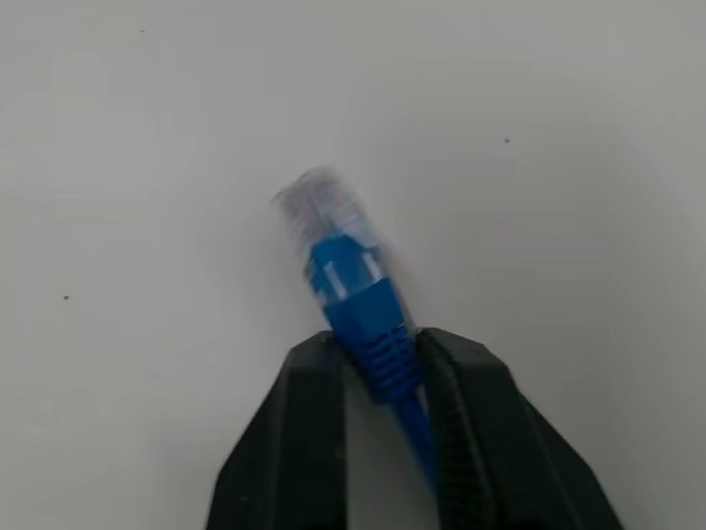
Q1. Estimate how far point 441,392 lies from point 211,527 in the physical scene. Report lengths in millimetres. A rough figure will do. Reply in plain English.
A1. They're about 35 mm apart.

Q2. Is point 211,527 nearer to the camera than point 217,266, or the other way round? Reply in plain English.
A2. That's point 211,527.

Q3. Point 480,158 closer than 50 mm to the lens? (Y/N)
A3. N.

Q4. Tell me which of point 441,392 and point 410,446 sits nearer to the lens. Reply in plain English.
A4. Should be point 441,392.

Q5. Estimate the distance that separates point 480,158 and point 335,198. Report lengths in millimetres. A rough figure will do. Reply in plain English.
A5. Approximately 30 mm.

